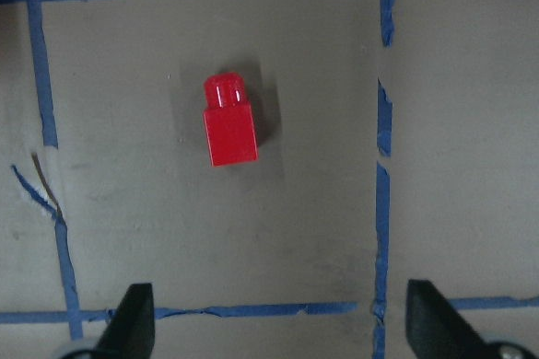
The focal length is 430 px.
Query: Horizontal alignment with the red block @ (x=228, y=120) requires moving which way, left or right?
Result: left
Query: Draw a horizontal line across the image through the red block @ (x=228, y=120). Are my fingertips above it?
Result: no
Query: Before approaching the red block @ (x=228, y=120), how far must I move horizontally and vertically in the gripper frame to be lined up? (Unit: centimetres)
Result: left by 2.3, up by 5.6
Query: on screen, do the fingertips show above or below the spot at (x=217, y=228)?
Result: below
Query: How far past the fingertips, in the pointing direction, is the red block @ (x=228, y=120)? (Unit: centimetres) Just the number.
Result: 11.8
